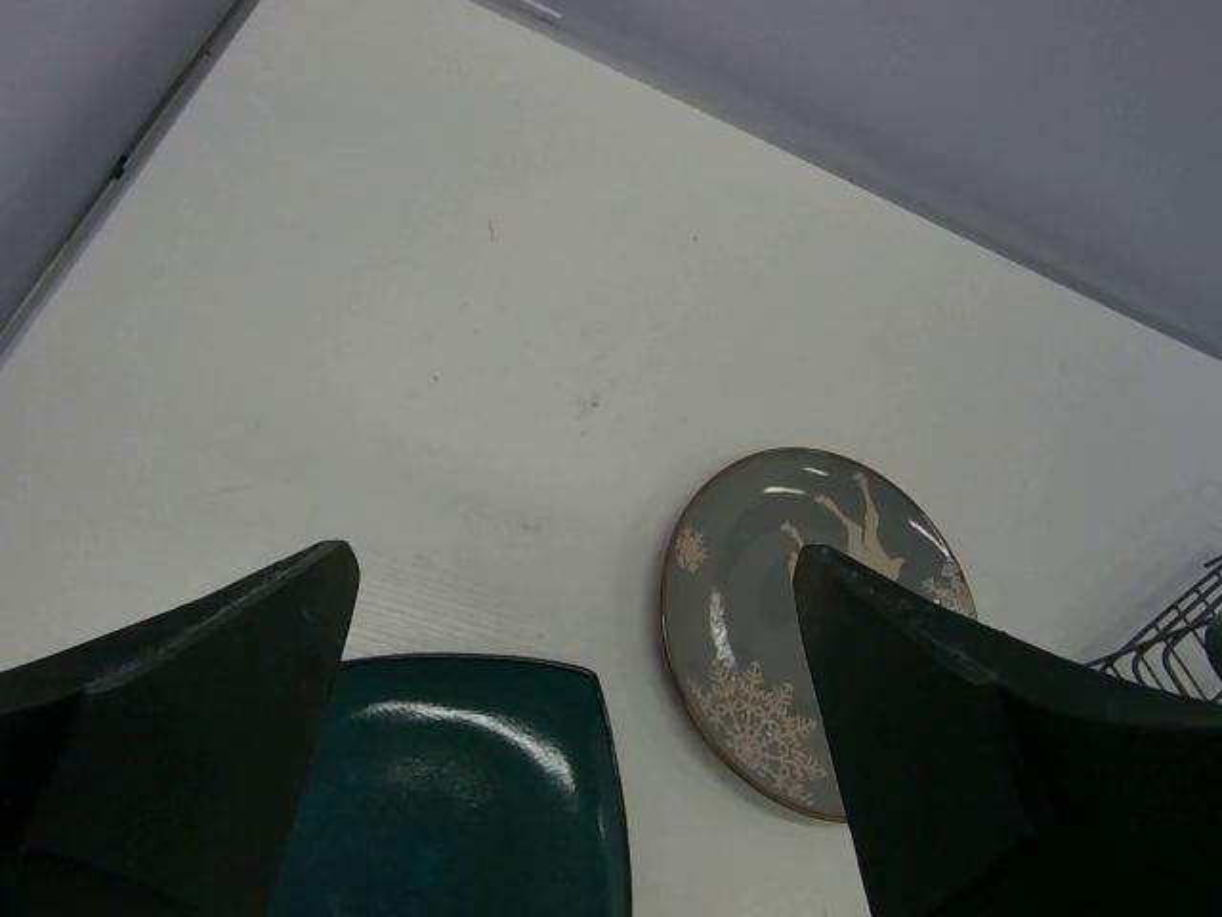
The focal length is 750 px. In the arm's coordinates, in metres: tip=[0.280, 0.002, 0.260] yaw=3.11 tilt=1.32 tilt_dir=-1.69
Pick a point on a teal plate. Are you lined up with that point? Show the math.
Teal plate: pixel (449, 755)
Spot straight below the gripper: (433, 696)
Error right in the picture ≈ 0.010 m
Error up in the picture ≈ -0.026 m
Picture right, in the arm's axes = (cos(yaw), sin(yaw)) = (cos(3.11), sin(3.11)) = (-1.000, 0.032)
Picture up, in the arm's axes = (-sin(yaw), cos(yaw)) = (-0.032, -1.000)
Move = error right · picture right + error up · picture up = 0.010 · (-1.000, 0.032) + (-0.026) · (-0.032, -1.000) = (-0.009, 0.026) m
New position = tip + move = (0.280, 0.002) + (-0.009, 0.026) = (0.271, 0.028) m
Length of the move = √((-0.009)² + 0.026²) = 0.028 m
Lined up (within 0.02 m)? 0.028 ≥ 0.02, so no
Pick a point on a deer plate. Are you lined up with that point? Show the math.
Deer plate: pixel (757, 621)
Spot straight below the gripper: (433, 696)
Error right in the picture ≈ 0.180 m
Error up in the picture ≈ 0.053 m
Picture right, in the arm's axes = (cos(yaw), sin(yaw)) = (cos(3.11), sin(3.11)) = (-1.000, 0.032)
Picture up, in the arm's axes = (-sin(yaw), cos(yaw)) = (-0.032, -1.000)
Move = error right · picture right + error up · picture up = 0.180 · (-1.000, 0.032) + 0.053 · (-0.032, -1.000) = (-0.182, -0.047) m
New position = tip + move = (0.280, 0.002) + (-0.182, -0.047) = (0.098, -0.045) m
Length of the move = √((-0.182)² + (-0.047)²) = 0.188 m
Lined up (within 0.02 m)? 0.188 ≥ 0.02, so no
